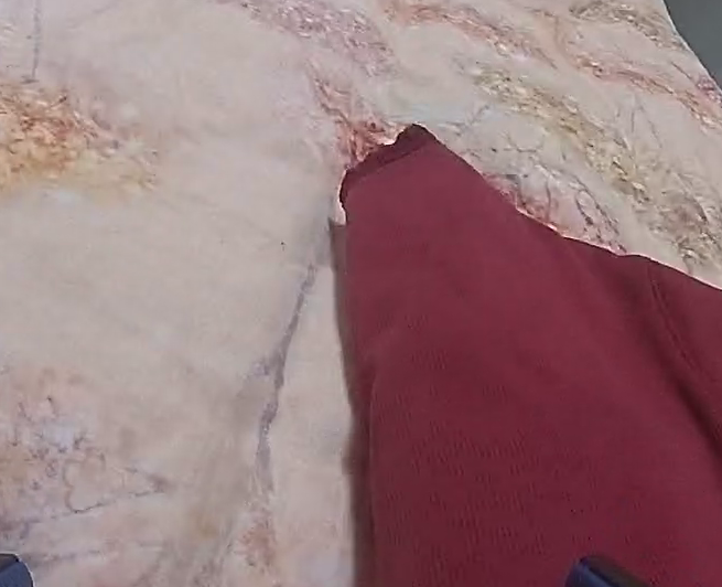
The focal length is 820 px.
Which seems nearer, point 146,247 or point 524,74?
point 146,247

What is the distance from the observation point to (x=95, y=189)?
248mm

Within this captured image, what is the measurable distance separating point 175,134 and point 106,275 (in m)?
0.101

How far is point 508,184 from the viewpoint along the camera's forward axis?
16.73 inches

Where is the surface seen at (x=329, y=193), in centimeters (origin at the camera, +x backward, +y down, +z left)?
(-34.0, -4.1, 1.3)

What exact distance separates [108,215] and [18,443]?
0.317ft

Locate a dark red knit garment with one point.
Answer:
[563, 383]

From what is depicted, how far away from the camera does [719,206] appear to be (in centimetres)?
61.1

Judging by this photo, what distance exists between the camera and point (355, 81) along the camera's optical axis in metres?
0.438

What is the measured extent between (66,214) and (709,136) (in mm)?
736

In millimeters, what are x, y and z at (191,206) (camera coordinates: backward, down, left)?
(-272, -29, 56)

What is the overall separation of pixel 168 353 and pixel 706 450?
0.541ft

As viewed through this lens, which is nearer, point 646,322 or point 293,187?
point 646,322

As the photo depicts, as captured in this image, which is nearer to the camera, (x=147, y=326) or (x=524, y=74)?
(x=147, y=326)

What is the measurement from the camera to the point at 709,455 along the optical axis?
23.8cm

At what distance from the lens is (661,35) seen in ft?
3.563

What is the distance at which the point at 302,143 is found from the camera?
0.354 metres

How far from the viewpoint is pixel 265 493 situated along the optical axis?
0.200 meters
